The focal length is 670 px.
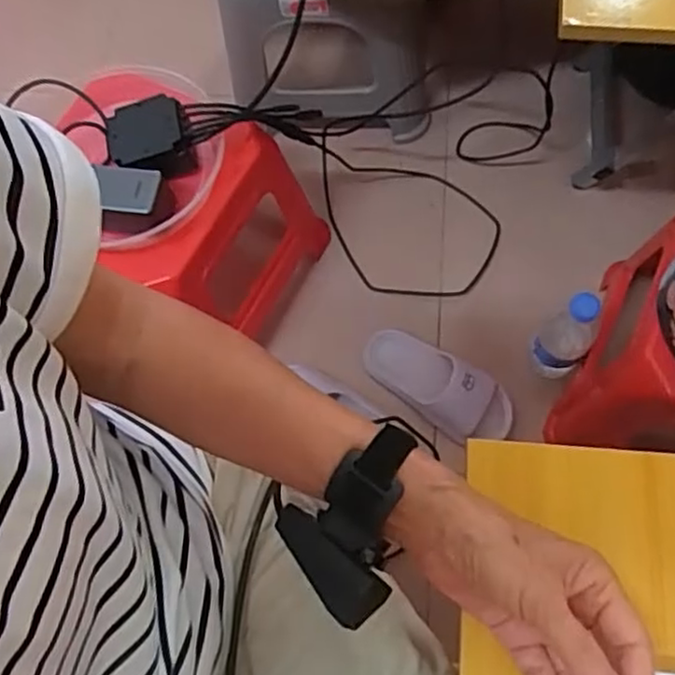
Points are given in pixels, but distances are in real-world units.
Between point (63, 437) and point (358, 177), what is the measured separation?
838 millimetres

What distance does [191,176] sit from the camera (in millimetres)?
743

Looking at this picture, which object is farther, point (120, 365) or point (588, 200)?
point (588, 200)

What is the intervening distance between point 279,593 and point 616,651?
212 mm

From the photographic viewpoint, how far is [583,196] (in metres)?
1.003

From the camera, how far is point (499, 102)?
1070mm

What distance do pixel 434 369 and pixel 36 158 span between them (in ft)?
2.229

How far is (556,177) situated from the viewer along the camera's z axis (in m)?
1.010

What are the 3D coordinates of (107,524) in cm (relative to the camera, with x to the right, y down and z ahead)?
(-9.6, 7.8, 28.8)

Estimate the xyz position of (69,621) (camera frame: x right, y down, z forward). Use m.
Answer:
(-0.106, 0.112, 0.273)

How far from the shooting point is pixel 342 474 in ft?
1.145

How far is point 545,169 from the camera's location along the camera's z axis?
101.8 cm

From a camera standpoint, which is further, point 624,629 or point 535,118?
point 535,118

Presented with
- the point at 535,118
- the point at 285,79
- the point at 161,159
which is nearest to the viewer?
the point at 161,159

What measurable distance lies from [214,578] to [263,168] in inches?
19.76

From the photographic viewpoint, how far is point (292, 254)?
0.964 m

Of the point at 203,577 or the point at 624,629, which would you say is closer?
the point at 624,629

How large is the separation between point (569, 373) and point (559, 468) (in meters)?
0.548

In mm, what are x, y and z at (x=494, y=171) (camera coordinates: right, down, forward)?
(245, -259, 1018)

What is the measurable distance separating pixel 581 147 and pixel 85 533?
40.12 inches

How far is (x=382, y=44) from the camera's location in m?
0.900

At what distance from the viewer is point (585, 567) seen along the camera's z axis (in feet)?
1.075

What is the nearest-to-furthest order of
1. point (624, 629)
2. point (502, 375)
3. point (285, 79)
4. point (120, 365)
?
point (624, 629), point (120, 365), point (502, 375), point (285, 79)
